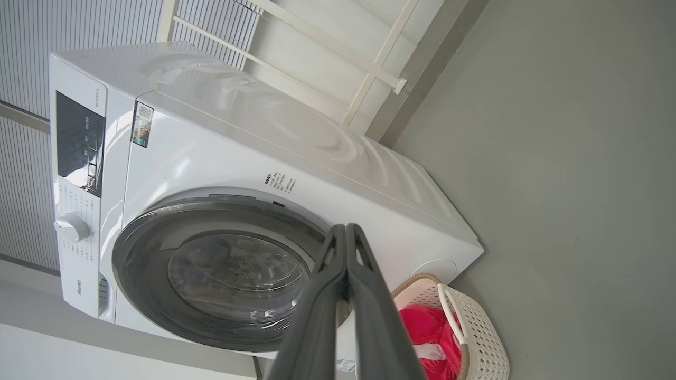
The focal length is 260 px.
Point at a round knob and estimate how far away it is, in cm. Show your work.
Position in the image: (71, 228)
Edge pixels: (64, 214), (81, 240)
Apparent size = sqrt((81 - 64)^2 + (240 - 214)^2) = 31 px
True size: about 5.2 cm
Depth = focal length * true size / apparent size = 260 * 5.2 / 31 = 43.6 cm
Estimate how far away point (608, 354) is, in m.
0.341
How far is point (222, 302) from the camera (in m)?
0.621
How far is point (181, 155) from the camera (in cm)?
39.5
